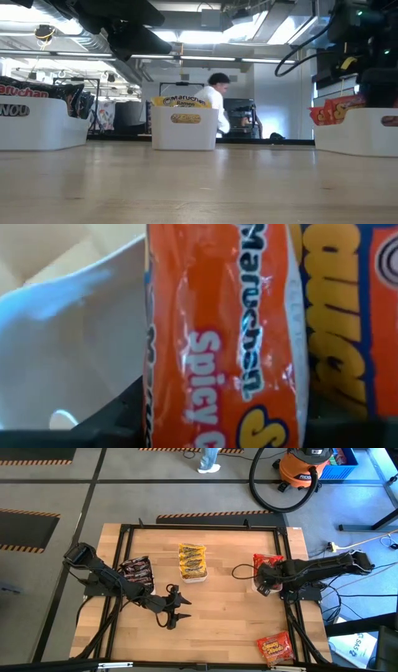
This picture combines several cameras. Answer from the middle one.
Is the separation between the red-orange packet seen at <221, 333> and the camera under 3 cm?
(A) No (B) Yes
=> A
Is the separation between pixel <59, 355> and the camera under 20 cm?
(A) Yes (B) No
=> A
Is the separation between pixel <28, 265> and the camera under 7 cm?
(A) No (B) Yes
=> A
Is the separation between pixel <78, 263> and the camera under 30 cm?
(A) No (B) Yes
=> B
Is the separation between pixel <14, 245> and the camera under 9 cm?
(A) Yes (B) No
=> B
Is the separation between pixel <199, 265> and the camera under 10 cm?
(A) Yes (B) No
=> A
